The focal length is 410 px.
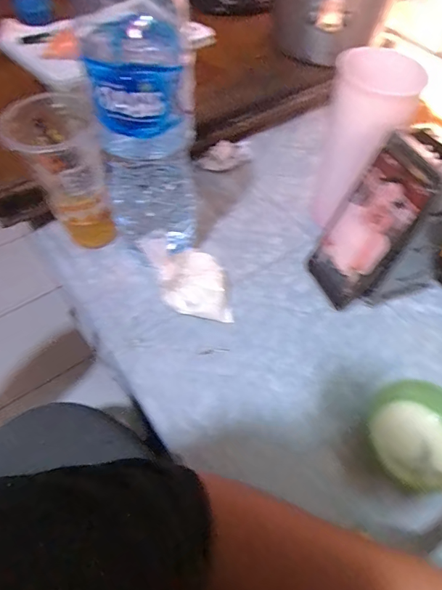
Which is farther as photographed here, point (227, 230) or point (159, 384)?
point (227, 230)

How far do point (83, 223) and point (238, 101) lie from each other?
29.7cm

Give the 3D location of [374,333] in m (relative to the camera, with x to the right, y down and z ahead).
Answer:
(0.172, 0.043, 0.449)

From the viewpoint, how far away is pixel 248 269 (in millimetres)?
499

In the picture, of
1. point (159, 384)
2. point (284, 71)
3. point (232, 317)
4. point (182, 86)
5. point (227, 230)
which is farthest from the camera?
point (284, 71)

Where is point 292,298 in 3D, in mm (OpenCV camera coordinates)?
(84, 4, 475)

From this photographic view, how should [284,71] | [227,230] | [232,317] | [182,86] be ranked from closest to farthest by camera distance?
[182,86] → [232,317] → [227,230] → [284,71]

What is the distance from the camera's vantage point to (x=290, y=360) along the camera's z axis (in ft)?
1.40

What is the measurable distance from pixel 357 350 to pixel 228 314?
0.15 m

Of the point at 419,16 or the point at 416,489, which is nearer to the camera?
the point at 416,489

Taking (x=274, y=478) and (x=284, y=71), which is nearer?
(x=274, y=478)

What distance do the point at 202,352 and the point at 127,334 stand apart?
85 millimetres

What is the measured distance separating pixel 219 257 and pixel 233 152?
0.18 metres

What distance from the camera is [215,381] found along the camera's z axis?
16.23 inches

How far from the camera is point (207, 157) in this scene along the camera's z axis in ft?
1.93

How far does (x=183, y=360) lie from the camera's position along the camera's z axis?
0.43 meters

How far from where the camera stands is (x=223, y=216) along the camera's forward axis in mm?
552

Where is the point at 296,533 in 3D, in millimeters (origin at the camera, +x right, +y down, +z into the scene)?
(52, 165, 278)

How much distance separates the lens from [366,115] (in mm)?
417

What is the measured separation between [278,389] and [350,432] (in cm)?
7.9

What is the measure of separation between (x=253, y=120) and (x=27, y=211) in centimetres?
35.4

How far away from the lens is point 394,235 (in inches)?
15.23

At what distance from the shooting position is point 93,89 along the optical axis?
1.066ft
